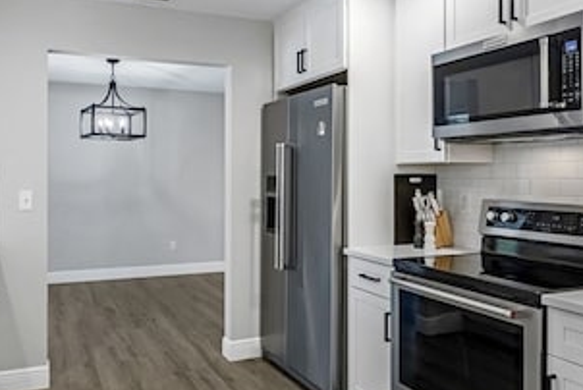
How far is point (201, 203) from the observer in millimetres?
7246

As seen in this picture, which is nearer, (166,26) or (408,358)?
(408,358)

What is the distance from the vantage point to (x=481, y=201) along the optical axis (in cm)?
304

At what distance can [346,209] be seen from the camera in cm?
314

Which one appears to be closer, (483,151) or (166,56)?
(483,151)

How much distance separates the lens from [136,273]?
22.4ft

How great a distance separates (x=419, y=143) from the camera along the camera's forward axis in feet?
9.85

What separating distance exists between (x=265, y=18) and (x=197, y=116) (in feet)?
11.3

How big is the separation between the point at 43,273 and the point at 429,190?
2.37 meters

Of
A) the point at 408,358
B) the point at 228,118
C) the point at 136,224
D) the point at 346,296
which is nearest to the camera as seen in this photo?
the point at 408,358

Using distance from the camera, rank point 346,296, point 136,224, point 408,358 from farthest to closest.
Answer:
point 136,224 > point 346,296 > point 408,358

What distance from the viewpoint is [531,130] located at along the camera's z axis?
2256 millimetres

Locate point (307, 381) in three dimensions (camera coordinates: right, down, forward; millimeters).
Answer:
(82, 1107, 3368)

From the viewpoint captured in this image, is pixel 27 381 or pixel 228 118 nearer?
pixel 27 381

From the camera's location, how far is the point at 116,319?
4.91 m

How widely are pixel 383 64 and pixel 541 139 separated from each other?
95 cm

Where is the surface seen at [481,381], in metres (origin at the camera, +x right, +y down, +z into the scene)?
(0.71, 0.70, 2.20)

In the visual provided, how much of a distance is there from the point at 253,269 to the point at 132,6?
1978 mm

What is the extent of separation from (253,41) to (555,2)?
2151 millimetres

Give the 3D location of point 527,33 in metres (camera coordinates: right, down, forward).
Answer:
(0.94, -0.65, 2.29)

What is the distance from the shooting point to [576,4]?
216cm

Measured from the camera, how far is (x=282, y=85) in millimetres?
3827

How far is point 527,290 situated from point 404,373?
826 millimetres
